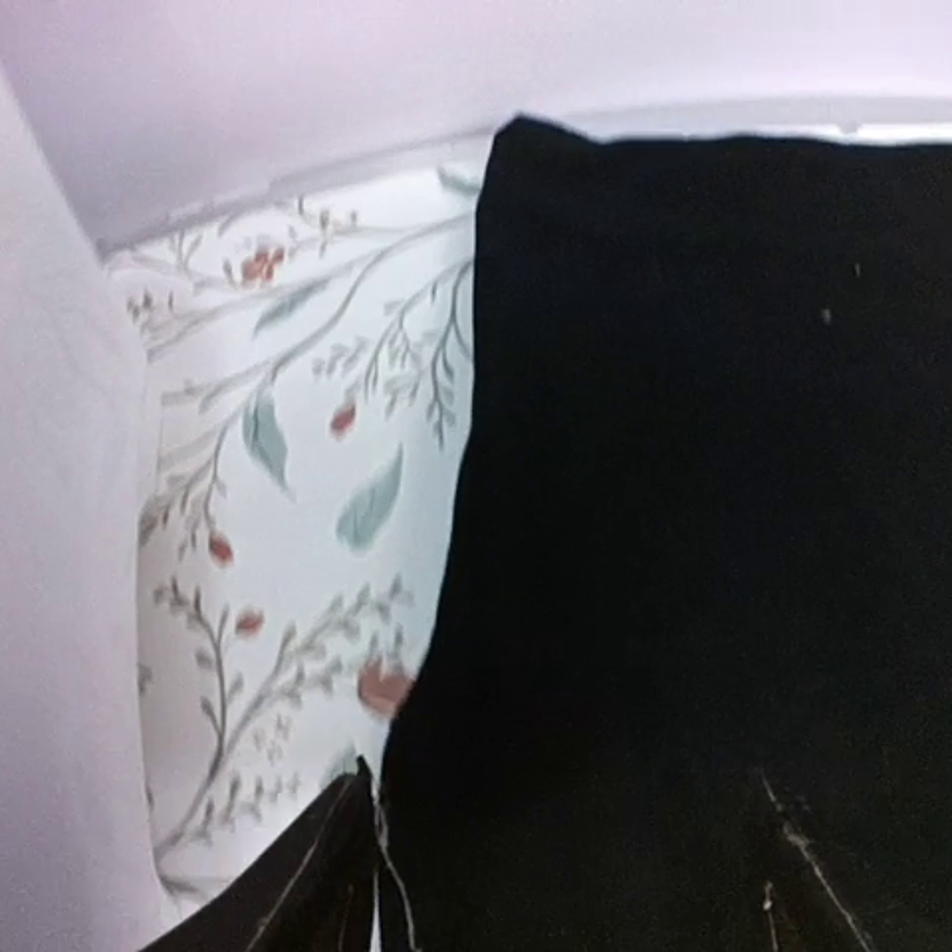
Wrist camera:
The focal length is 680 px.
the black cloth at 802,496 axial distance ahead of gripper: 0.099 meters
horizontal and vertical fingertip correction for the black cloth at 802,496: 0.069 meters to the right; 0.001 meters up
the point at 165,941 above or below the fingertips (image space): below
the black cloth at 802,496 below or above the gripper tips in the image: above
